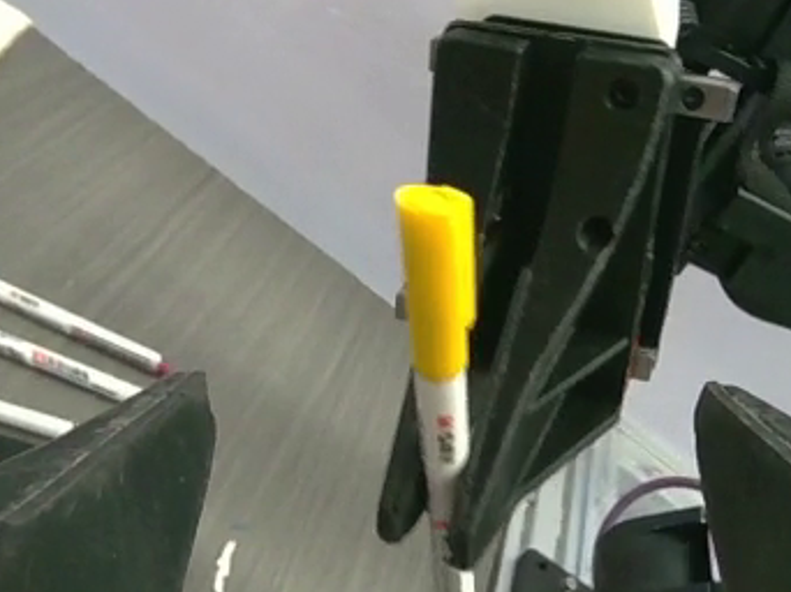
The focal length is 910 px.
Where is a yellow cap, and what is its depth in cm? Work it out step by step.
Position in the image: (435, 213)
Opposite edges: (405, 284), (474, 280)
Size in the image = √((474 − 405)² + (284 − 280)²) = 69 px
True size ≈ 1.3 cm
Depth = focal length × true size / size in the image = 910 × 1.3 / 69 = 17.1 cm
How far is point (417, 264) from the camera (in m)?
0.162
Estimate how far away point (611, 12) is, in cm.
22.5
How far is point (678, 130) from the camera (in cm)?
23.3
